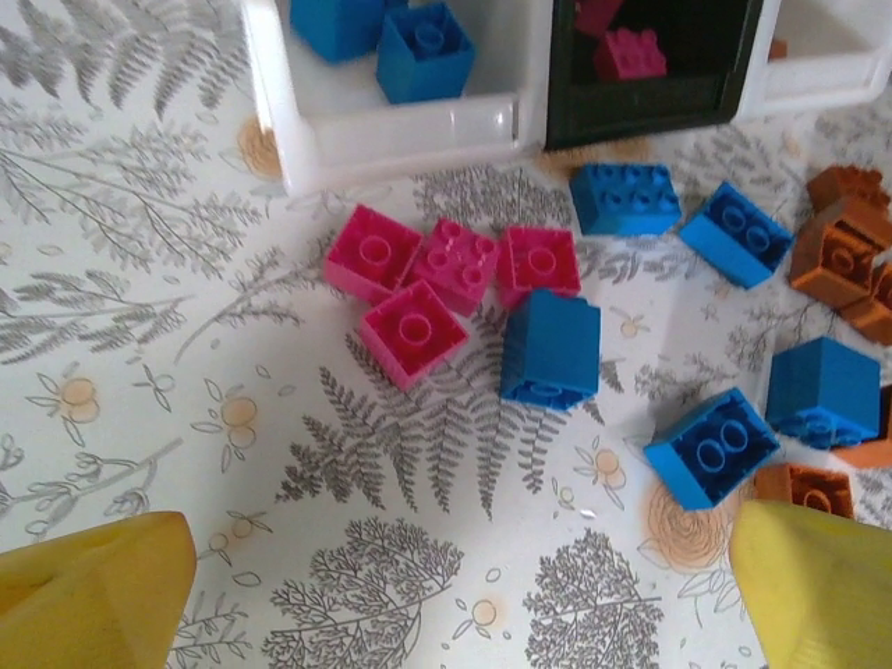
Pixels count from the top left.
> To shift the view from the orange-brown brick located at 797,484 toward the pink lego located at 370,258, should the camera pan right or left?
left
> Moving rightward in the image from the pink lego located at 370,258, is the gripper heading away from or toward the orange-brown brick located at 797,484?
toward
